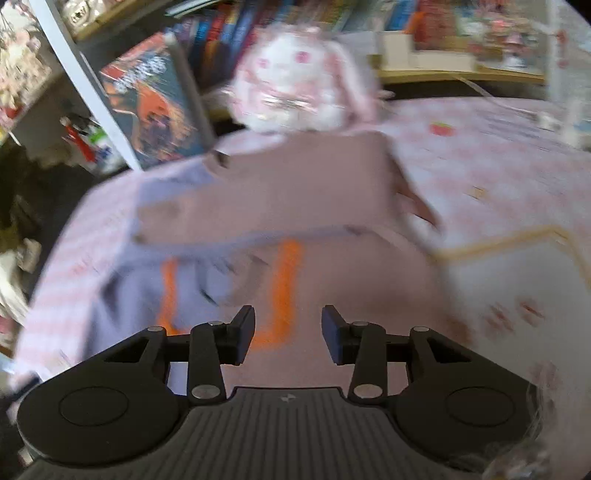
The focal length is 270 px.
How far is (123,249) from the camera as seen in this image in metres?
0.323

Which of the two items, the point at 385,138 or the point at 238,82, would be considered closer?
the point at 385,138

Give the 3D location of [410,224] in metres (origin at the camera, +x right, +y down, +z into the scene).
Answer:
(0.119, -0.021, 0.243)

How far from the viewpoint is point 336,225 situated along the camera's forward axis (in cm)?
25.8

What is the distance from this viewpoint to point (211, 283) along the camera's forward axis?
0.255 m

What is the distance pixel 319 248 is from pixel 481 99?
0.428 m

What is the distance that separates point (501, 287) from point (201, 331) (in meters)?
0.229

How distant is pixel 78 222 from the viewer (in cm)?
47.1

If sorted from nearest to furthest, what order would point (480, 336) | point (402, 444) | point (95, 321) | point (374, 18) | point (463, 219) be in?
point (402, 444) → point (480, 336) → point (463, 219) → point (95, 321) → point (374, 18)

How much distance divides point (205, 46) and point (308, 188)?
1.201 ft

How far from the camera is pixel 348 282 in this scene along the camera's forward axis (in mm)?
220

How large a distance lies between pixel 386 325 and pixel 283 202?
170mm

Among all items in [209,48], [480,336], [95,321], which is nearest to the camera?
[480,336]

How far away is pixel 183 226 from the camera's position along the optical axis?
31.2cm

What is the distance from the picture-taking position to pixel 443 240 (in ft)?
0.731

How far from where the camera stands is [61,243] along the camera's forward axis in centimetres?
44.7

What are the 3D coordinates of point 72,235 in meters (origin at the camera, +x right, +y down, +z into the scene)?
(-0.439, -0.022, 0.445)

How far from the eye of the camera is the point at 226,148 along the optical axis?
0.432 meters

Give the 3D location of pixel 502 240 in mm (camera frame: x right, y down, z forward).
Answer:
(204, -5, 201)

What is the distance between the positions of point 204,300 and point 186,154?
0.303m

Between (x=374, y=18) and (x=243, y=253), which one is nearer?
(x=243, y=253)

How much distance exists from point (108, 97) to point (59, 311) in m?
0.390

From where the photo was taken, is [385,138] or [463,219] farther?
[385,138]
